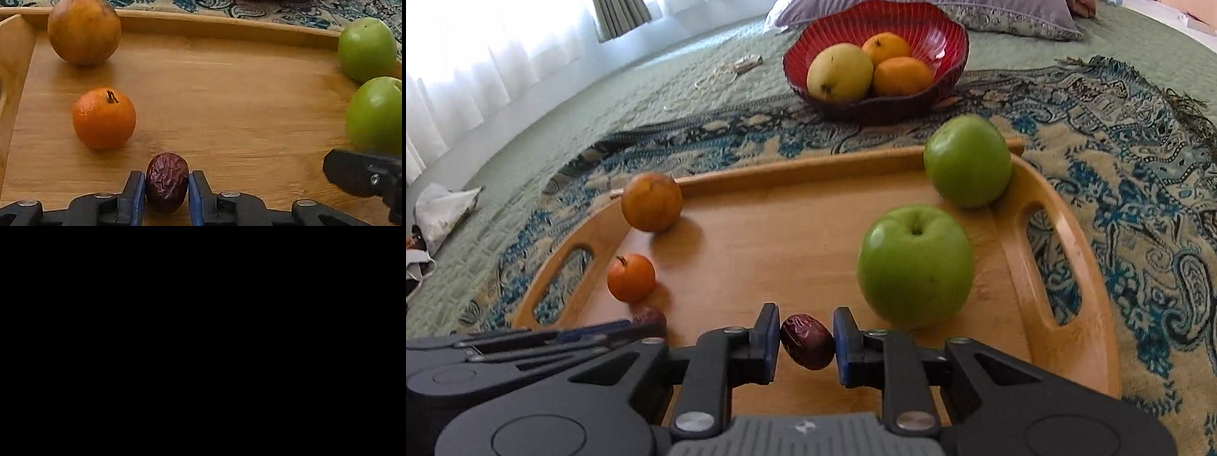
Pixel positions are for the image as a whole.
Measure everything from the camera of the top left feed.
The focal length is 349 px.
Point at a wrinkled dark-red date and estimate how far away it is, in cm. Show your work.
Location: (166, 182)
Edges: (167, 152), (167, 213)
Apparent span = 213 - 152 = 61 px
Real span ≈ 2.7 cm
Depth = focal length · real span / apparent span = 349 · 2.7 / 61 = 15.4 cm
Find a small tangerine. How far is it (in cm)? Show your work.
Location: (103, 118)
Edges: (72, 120), (136, 118)
Apparent span = √((136 - 72)² + (120 - 118)²) = 64 px
Real span ≈ 3.4 cm
Depth = focal length · real span / apparent span = 349 · 3.4 / 64 = 18.5 cm
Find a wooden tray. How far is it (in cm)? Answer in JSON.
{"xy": [217, 99], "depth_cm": 23.7}
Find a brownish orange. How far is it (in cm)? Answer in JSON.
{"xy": [83, 28], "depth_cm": 21.3}
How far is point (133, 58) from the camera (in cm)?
25.6
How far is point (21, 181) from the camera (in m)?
0.167
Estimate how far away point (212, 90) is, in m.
0.243
